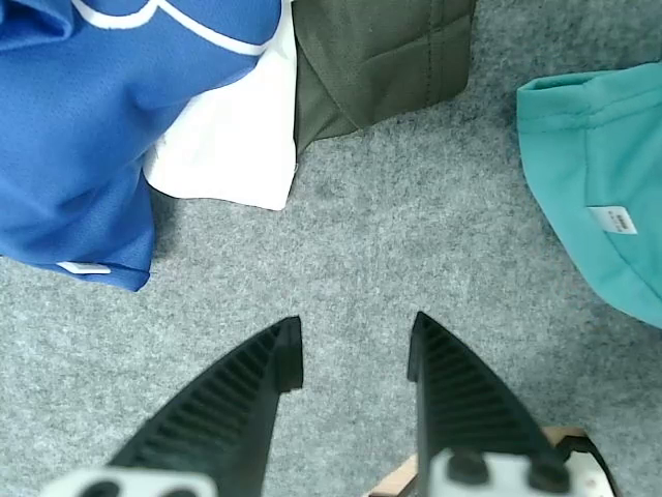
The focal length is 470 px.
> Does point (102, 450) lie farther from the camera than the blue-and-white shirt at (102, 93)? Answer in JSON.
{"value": true}
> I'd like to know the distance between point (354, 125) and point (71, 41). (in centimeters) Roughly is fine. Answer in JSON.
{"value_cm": 10}
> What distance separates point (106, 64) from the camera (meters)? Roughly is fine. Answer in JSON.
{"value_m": 0.13}
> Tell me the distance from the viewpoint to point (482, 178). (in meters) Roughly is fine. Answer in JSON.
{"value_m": 0.20}
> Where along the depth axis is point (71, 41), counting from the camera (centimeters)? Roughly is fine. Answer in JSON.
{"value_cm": 13}
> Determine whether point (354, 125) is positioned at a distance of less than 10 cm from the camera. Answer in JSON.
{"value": false}
